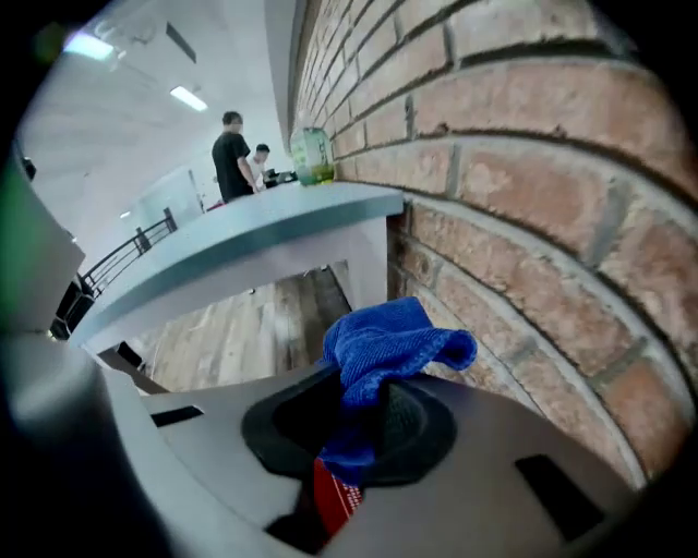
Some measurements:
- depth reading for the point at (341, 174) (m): 0.37
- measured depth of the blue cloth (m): 0.09
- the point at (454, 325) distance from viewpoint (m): 0.17
